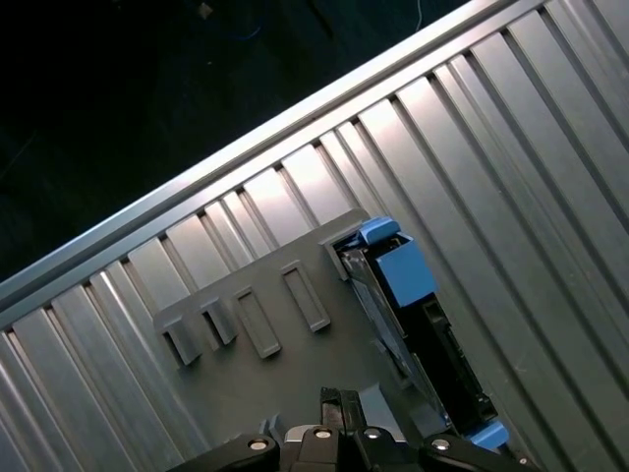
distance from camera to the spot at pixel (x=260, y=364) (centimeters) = 32.9
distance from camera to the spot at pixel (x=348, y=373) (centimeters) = 32.9
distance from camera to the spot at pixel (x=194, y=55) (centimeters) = 118.0
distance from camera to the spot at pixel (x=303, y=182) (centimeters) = 34.2
